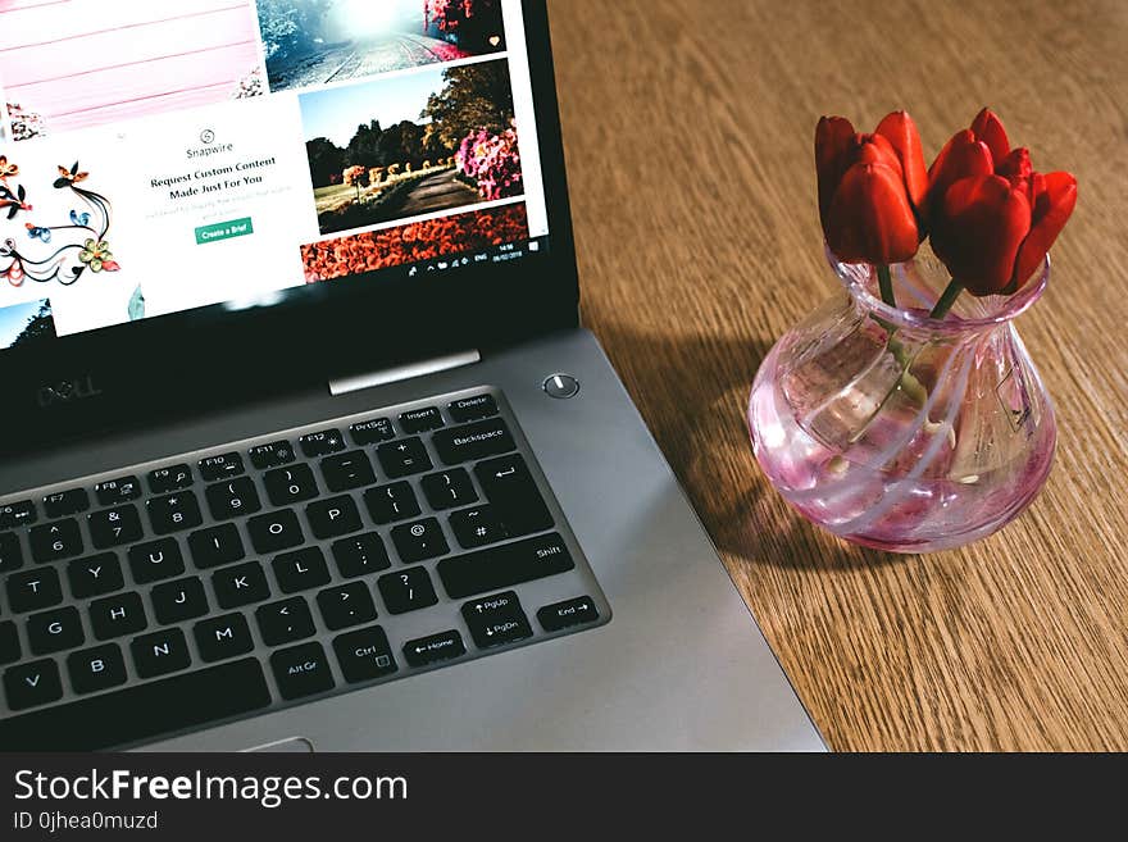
Report the point-to-point distance between the pink glass vase located at (905, 412) and the black keyboard key located at (504, 565). Tell me briefly. Close to 133 mm.
Report the point-to-point distance between the surface at (418, 140) and the surface at (480, 103). Tell me briefly. Close to 24 mm.
Report the point-to-point distance between the surface at (1095, 506) and the surface at (956, 388). Tell me briefly. Close to 82 mm.
What distance is the black keyboard key located at (504, 565) from the camera at? Tell me briefly. 612 mm, roughly.
If I'm looking through this camera, how far away is the surface at (418, 140)? Tell me briefly. 650 mm from the camera.
How far is the pink glass vase from where the picture was taken? Tell me briefly. About 609 mm.
